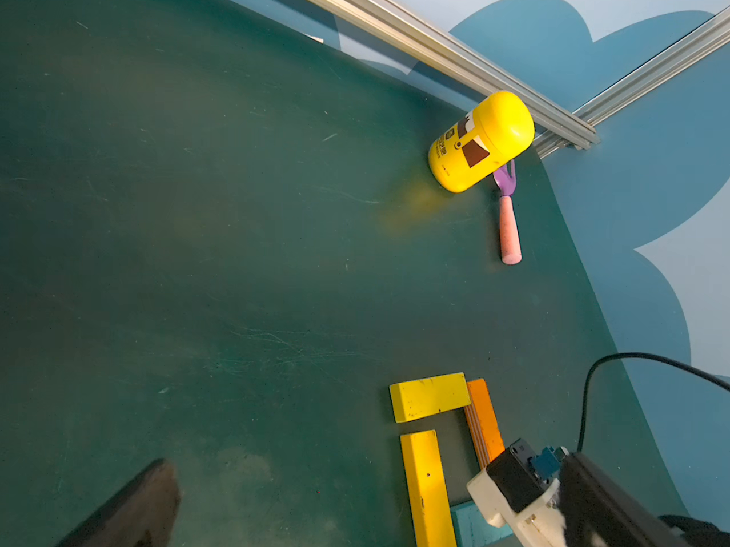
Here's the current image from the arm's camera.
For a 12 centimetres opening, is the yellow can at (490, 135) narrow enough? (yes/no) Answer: Yes
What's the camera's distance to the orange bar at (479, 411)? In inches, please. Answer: Approximately 14.2 inches
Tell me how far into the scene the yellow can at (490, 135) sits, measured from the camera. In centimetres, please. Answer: Approximately 41.7 centimetres
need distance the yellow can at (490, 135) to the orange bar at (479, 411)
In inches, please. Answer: Approximately 10.4 inches
